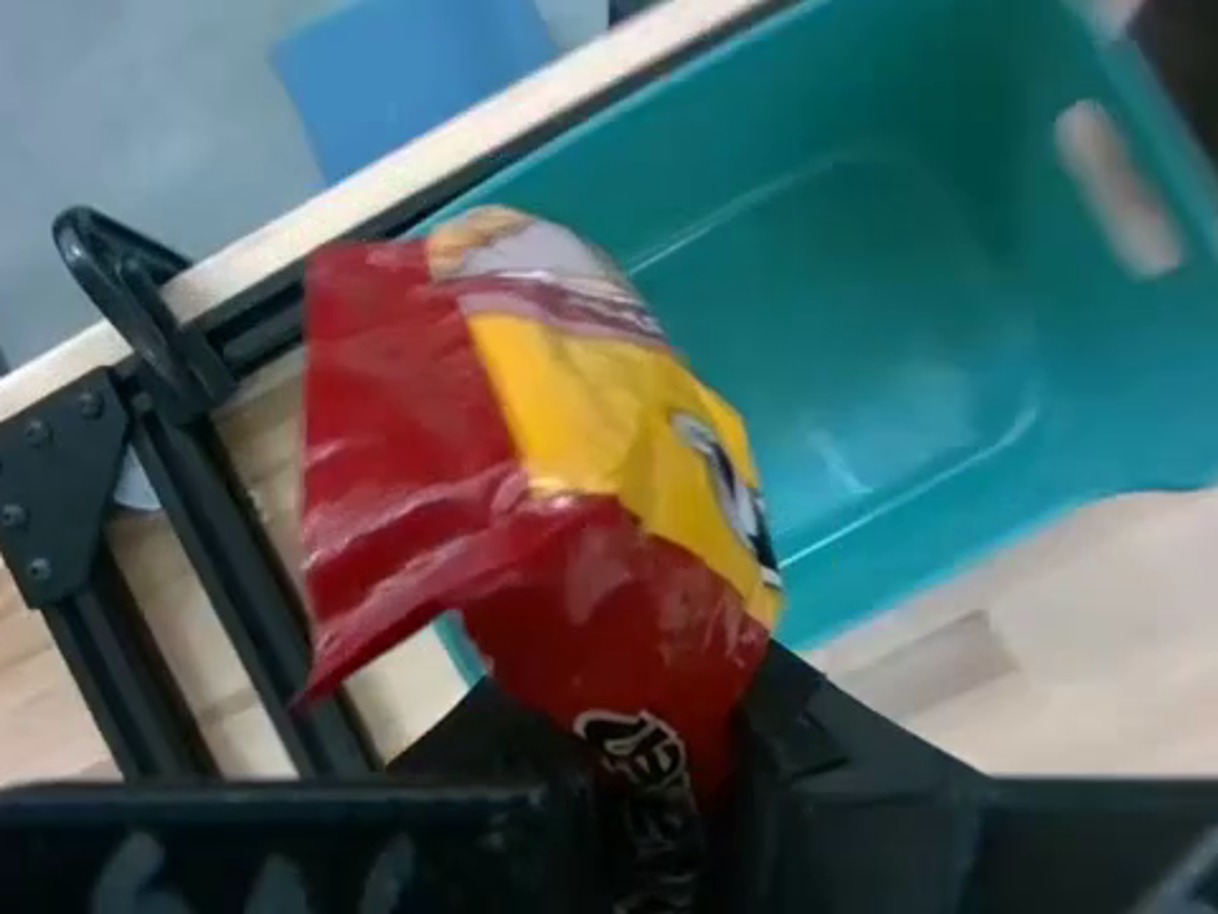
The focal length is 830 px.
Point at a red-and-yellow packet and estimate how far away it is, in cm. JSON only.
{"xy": [549, 549], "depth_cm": 6.0}
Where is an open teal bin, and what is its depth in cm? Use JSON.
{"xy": [929, 331], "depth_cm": 26.4}
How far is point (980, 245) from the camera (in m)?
0.257
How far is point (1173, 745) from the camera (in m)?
0.263
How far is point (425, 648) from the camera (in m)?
0.282
